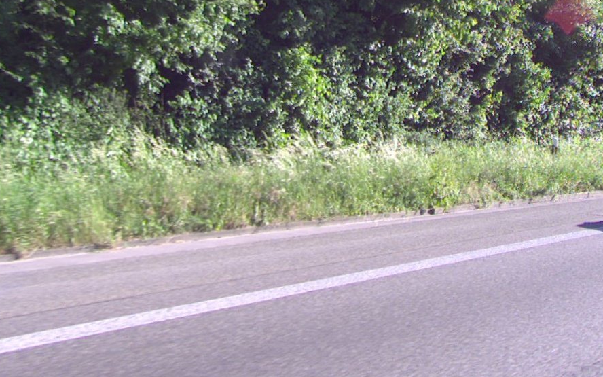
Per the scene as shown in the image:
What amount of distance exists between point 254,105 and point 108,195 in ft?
17.2

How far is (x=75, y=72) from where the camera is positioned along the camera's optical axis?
11.7 m

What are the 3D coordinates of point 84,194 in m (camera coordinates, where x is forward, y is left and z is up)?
(8.48, 2.76, -0.08)

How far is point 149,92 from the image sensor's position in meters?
13.0

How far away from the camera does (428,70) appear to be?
18257 mm

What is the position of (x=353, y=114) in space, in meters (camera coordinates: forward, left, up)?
(15.86, -1.22, 1.68)

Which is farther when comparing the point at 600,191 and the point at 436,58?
the point at 436,58

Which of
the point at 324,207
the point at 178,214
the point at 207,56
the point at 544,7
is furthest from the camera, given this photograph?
the point at 544,7

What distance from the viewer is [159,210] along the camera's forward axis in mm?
9251

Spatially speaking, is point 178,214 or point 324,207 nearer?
point 178,214

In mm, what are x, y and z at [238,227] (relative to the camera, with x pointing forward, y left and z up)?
(9767, 920, -528)

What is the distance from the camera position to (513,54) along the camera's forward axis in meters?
21.0

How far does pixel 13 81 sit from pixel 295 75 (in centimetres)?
566

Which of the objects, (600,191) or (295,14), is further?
(600,191)

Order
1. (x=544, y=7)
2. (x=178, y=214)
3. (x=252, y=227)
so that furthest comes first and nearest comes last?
(x=544, y=7) > (x=252, y=227) > (x=178, y=214)

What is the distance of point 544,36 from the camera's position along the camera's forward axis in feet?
72.9

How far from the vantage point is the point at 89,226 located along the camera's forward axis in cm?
837

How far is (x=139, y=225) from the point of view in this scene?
8842 mm

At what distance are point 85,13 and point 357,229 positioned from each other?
6.02 metres

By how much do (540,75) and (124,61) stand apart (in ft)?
44.9

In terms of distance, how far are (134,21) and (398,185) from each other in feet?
18.6

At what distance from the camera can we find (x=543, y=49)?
2288cm

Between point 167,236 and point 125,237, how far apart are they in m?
0.57
